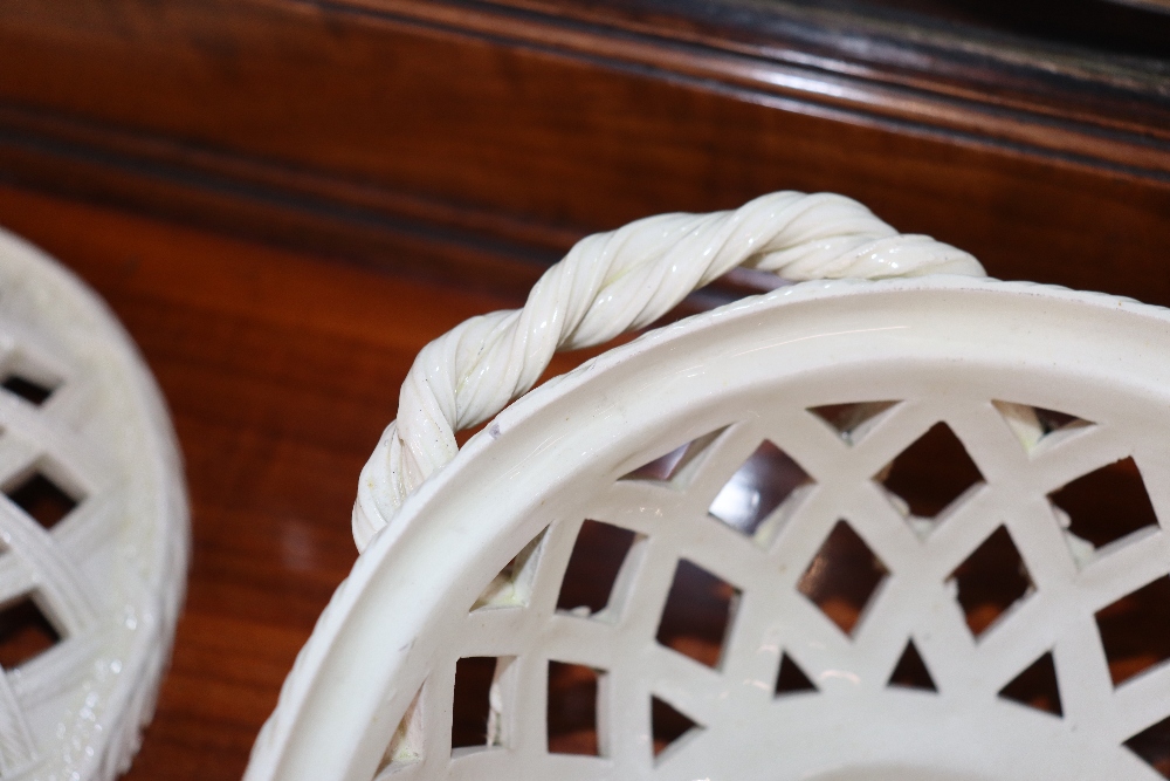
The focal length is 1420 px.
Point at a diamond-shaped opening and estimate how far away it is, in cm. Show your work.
Position in the image: (842, 577)
Endpoints: (841, 630), (847, 523)
Size in pixels = √((847 − 841)² + (630 − 523)²) = 107 px
Physical size ≈ 1.5 cm
Depth = focal length × physical size / size in pixels = 1420 × 1.5 / 107 = 19.9 cm
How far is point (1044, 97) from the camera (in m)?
0.183
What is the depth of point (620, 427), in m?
0.150
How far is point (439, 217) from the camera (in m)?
0.225
